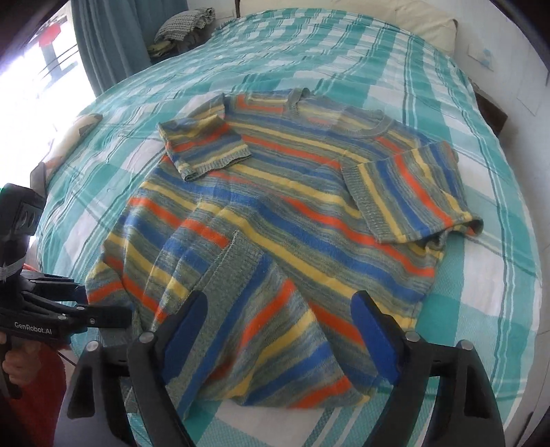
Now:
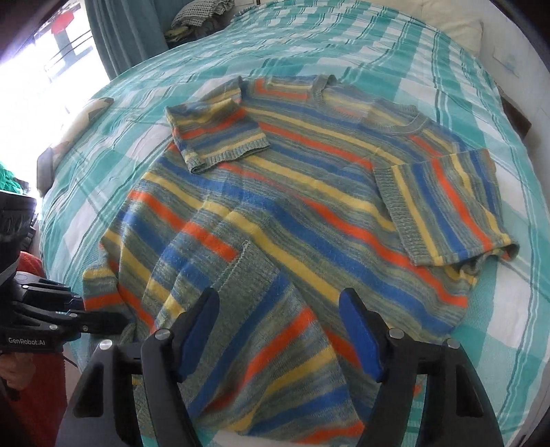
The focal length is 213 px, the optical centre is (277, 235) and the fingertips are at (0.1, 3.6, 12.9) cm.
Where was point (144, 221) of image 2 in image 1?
[146, 222]
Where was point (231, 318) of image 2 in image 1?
[226, 295]
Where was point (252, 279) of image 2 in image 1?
[242, 261]
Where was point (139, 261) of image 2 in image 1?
[142, 255]
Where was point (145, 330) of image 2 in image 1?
[149, 316]
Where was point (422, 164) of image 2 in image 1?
[385, 160]
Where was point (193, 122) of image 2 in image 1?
[183, 136]
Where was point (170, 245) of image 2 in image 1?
[171, 238]
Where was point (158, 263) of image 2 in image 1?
[161, 253]
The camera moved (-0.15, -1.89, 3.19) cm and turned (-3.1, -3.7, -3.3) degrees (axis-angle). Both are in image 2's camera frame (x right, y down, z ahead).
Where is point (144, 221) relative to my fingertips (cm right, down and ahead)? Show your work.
Same point in image 1: (146, 222)
Lens distortion: too large to triangulate
Depth ≈ 16.9 cm
Right of the camera ≈ -12.3 cm
Down from the camera ≈ -1.4 cm
Offset = (right, down, depth) - fingertips = (-12.3, -1.4, 16.9) - (0.1, 3.6, 12.9) = (-12.4, -5.0, 4.0) cm
Would closing now pinch that exact spot? no
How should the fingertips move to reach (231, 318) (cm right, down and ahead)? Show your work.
Same point in image 1: (226, 295)
Lens distortion: too large to triangulate
Depth ≈ 12.6 cm
Right of the camera ≈ -2.9 cm
Down from the camera ≈ 5.3 cm
Offset = (right, down, depth) - fingertips = (-2.9, 5.3, 12.6) - (0.1, 3.6, 12.9) = (-3.0, 1.7, -0.3) cm
Would closing now pinch that exact spot? maybe
